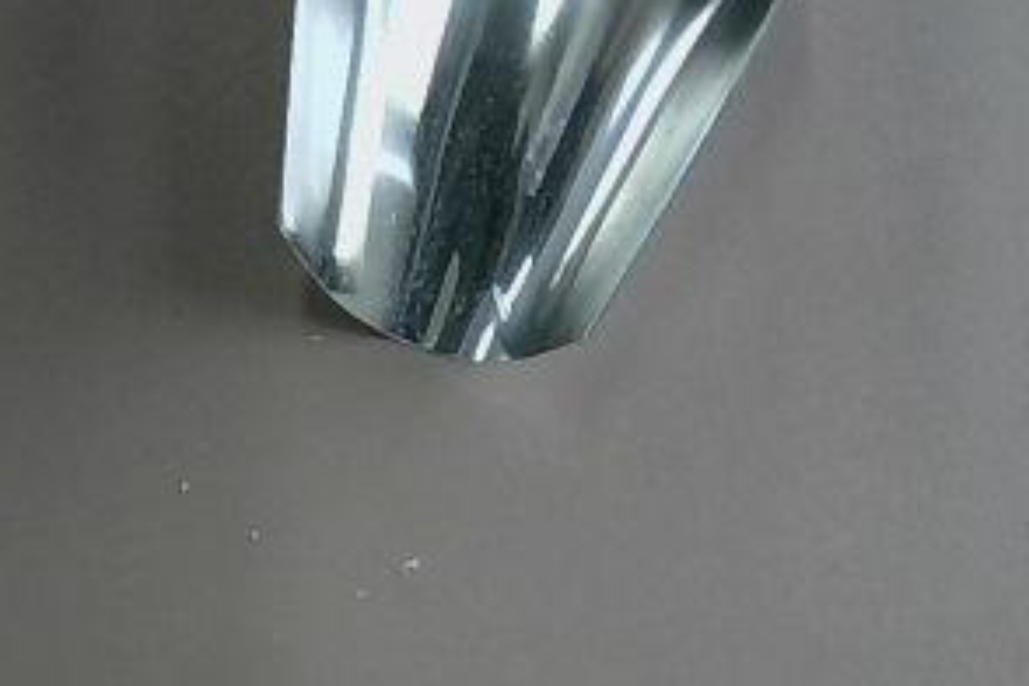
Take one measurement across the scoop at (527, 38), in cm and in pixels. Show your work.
Real size ≈ 8.8 cm
Opposite edges: (295, 20), (745, 56)
Size in pixels = √((745 − 295)² + (56 − 20)²) = 451 px
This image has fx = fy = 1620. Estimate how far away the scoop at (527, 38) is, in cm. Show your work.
Distance = focal length × real size ÷ size in pixels = 1620 × 8.8 ÷ 451 = 31.6 cm
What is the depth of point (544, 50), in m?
0.32
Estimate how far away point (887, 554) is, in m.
0.35
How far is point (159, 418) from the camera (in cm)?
35.4
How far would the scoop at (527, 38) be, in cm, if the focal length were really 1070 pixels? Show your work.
Distance = focal length × real size ÷ size in pixels = 1070 × 8.8 ÷ 451 = 20.9 cm
